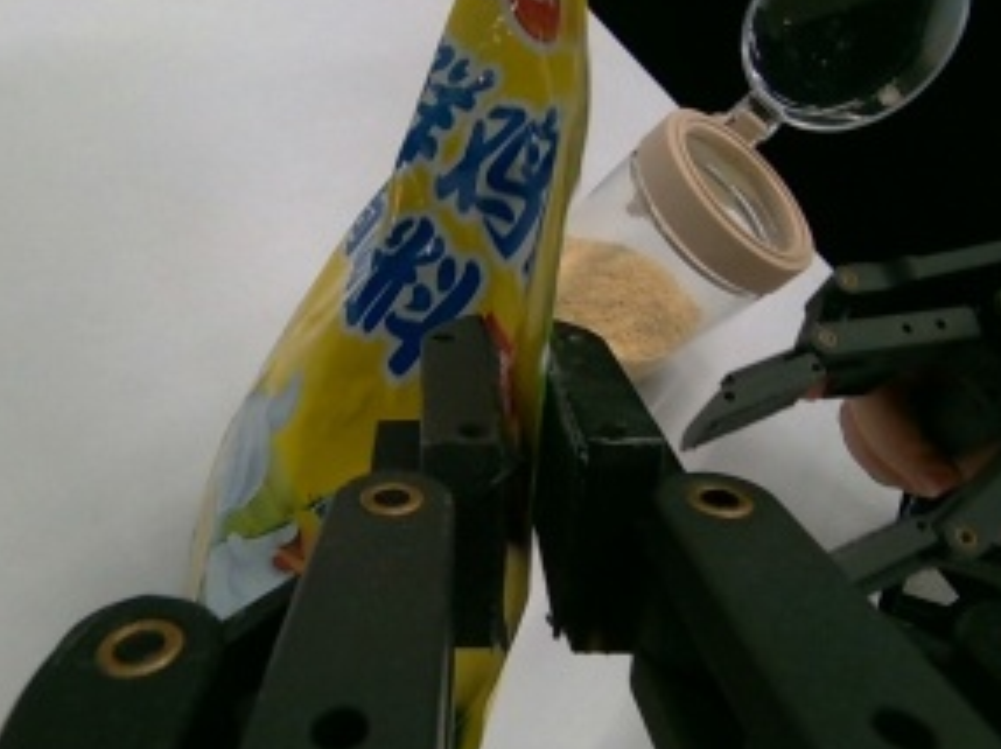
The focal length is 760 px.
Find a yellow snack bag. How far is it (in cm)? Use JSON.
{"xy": [453, 274], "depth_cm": 11.0}
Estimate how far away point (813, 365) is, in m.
0.219
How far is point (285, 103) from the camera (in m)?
0.325
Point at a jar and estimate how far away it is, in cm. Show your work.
Location: (684, 232)
Endpoints: (620, 162), (726, 318)
Apparent size = √((726 - 620)² + (318 - 162)²) = 189 px
Physical size ≈ 7.5 cm
Distance = focal length × physical size / apparent size = 760 × 7.5 / 189 = 30.2 cm
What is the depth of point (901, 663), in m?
0.052
